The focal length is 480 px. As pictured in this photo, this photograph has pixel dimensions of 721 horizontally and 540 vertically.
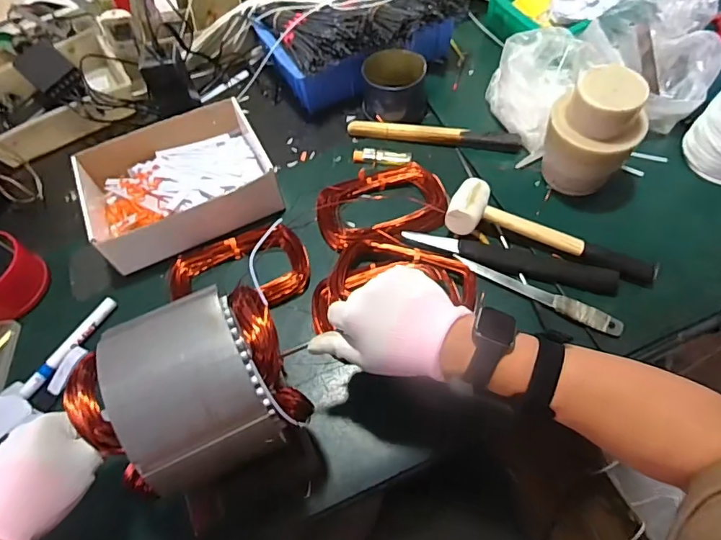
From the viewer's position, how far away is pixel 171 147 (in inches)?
28.53

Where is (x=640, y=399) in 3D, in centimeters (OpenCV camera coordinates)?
(22.4, 10.3, 38.2)

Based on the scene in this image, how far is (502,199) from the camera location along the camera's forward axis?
0.688 metres

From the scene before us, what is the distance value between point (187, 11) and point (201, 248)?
436 millimetres

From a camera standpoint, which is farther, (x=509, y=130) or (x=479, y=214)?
(x=509, y=130)

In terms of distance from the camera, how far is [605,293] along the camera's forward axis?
1.964 ft

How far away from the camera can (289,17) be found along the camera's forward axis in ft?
2.533

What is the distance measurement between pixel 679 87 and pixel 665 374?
1.849 feet

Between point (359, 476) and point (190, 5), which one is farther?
point (190, 5)

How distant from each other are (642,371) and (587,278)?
0.729 feet

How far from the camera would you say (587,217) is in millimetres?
651

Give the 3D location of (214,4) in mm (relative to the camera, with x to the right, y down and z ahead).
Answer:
(-256, -466, 839)

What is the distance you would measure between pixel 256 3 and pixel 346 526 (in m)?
0.816

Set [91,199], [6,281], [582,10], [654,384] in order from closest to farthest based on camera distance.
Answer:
[654,384], [6,281], [91,199], [582,10]

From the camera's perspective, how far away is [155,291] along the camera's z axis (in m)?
0.633

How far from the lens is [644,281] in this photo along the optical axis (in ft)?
1.964

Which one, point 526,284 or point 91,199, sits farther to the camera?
point 91,199

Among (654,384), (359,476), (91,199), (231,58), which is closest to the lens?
(654,384)

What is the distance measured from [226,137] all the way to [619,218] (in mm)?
585

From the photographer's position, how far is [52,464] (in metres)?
0.401

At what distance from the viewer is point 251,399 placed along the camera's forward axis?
0.372 metres

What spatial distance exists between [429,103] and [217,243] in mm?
405

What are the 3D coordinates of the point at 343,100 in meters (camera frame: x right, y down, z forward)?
(-0.028, -0.279, 0.784)
